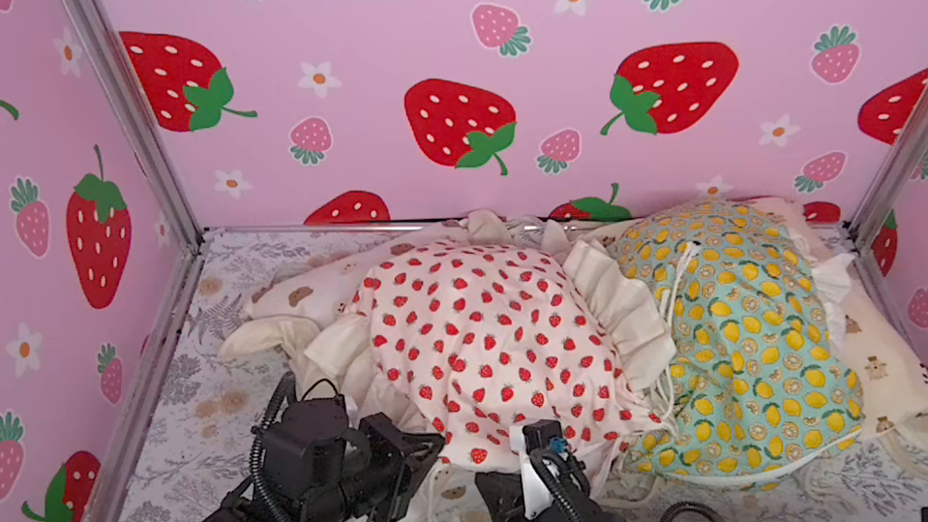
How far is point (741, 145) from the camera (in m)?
1.17
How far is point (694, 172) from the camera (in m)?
1.21
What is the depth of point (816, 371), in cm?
82.0
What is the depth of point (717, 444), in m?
0.86
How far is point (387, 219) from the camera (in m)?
1.28
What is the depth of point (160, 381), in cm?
106.6
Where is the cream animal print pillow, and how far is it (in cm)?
(905, 406), 93.3 cm
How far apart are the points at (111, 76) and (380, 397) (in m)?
0.61
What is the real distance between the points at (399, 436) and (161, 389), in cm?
50.1
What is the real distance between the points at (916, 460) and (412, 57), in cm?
90.5
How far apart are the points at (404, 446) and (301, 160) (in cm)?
67.1
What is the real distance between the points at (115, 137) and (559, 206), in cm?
72.7
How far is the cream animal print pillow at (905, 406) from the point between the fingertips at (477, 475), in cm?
58.5
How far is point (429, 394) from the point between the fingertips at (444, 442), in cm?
5.8
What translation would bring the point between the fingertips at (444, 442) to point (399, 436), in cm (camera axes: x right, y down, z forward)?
-4.5, -1.3, -3.7
